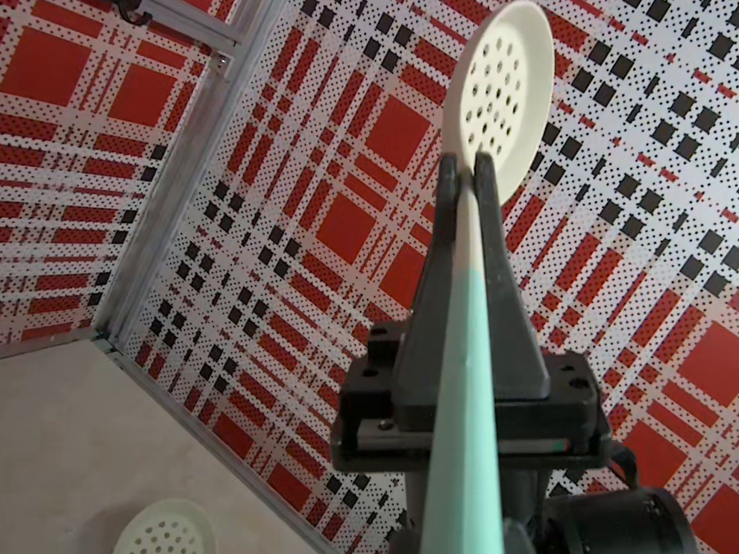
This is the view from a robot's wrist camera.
lens-to-spot at pixel (468, 543) distance - 0.071m.
the spot at pixel (468, 543) / the spot at pixel (108, 234) distance - 0.808m.
the spot at pixel (217, 123) → the spot at pixel (177, 542) length - 0.500m.
measured depth of the spot at pixel (108, 234) - 0.782m.
depth reading for the spot at pixel (217, 86) - 0.739m.
estimated 3D distance, the spot at pixel (115, 270) to the spot at pixel (217, 86) - 0.306m.
